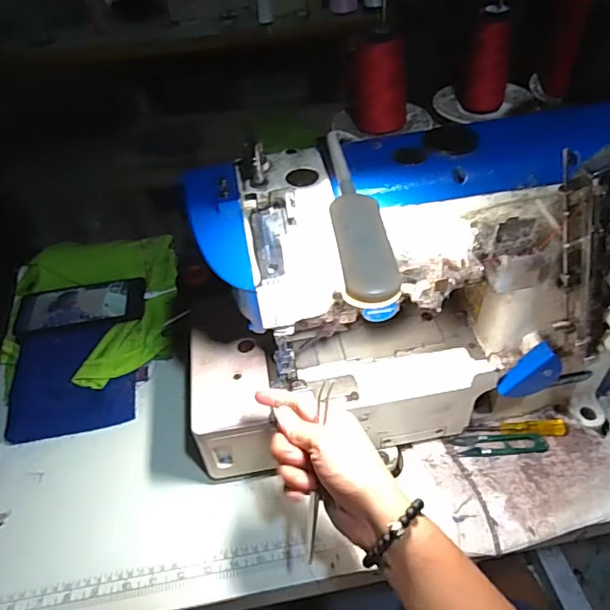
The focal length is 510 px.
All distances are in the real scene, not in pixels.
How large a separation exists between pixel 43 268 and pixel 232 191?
458 mm

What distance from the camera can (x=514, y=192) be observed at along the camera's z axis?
0.370 m

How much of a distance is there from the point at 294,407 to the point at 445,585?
0.168 meters

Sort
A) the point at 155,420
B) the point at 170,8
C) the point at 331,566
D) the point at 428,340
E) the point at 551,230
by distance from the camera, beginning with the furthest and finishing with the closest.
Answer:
the point at 170,8
the point at 155,420
the point at 428,340
the point at 331,566
the point at 551,230

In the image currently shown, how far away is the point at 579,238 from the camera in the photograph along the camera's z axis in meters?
0.372

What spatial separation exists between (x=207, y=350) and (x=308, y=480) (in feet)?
0.683

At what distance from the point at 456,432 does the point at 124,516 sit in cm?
35.4

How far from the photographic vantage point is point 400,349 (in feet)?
1.697

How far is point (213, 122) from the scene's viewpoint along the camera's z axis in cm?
201.4

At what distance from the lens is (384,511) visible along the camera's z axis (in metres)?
0.340

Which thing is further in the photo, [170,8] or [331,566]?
[170,8]

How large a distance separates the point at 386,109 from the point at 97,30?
1.523 metres

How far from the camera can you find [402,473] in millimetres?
535

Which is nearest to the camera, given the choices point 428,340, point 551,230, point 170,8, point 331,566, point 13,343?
point 551,230

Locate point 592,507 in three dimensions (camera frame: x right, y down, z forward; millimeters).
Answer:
(279, 196, 494)

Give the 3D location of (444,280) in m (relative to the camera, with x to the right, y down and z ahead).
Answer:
(0.099, -0.017, 0.362)

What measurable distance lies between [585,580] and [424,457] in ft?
2.716

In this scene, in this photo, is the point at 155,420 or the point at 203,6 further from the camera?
the point at 203,6

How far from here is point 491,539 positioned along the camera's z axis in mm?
479

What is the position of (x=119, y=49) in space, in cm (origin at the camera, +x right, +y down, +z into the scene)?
(-64.9, -89.5, 178.5)

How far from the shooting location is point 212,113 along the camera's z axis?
2.003 meters

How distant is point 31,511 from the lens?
1.744 feet

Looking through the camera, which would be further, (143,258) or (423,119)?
(143,258)
